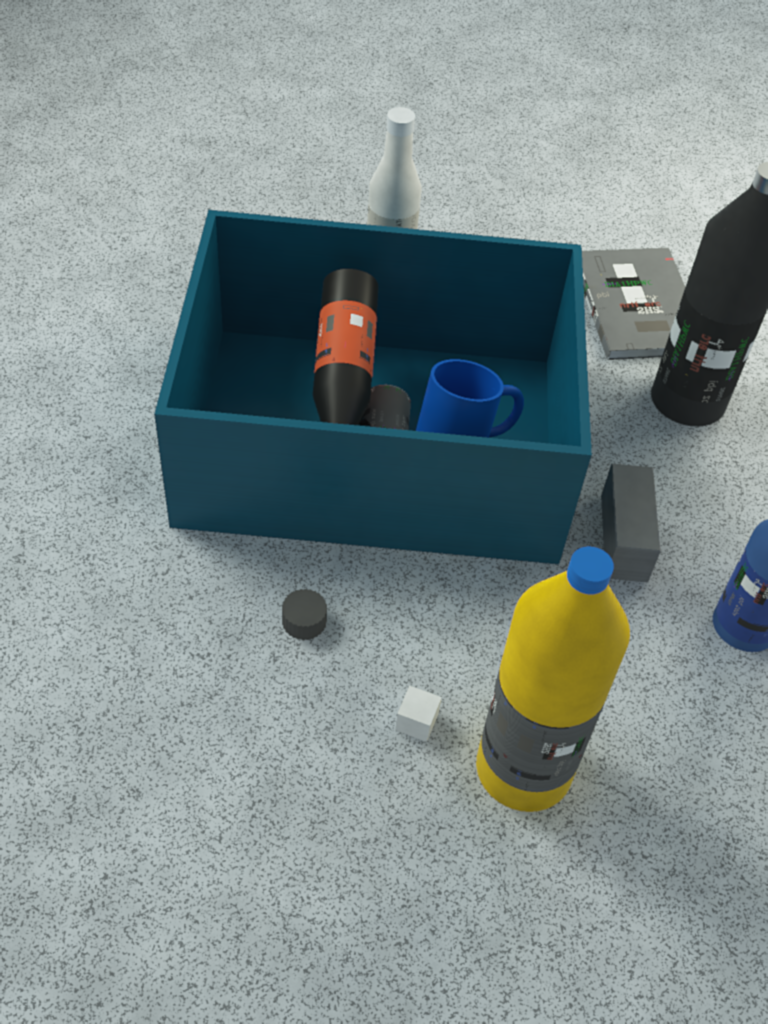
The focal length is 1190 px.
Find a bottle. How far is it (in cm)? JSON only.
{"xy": [345, 346], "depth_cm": 122.1}
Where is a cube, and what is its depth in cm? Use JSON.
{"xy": [418, 713], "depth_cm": 106.7}
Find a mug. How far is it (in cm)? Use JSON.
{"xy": [465, 411], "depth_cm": 112.2}
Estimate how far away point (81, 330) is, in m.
1.389
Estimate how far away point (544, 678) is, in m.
0.880
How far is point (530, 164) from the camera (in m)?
1.643
